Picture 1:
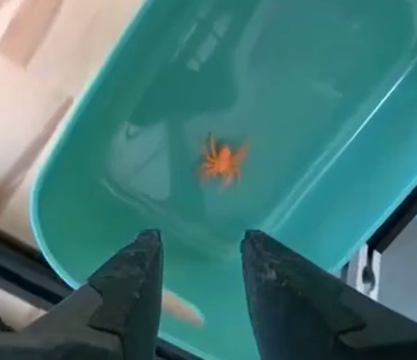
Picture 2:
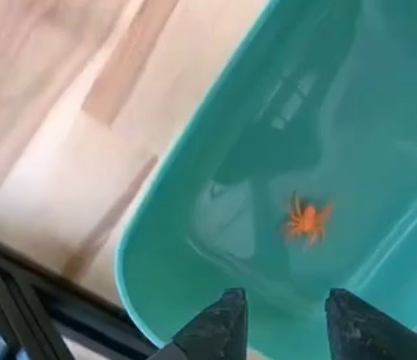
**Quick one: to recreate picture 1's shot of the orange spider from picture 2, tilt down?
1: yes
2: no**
1

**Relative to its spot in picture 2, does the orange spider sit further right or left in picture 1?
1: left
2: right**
1

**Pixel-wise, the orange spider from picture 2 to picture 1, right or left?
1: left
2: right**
1

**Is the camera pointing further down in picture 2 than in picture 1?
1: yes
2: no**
2

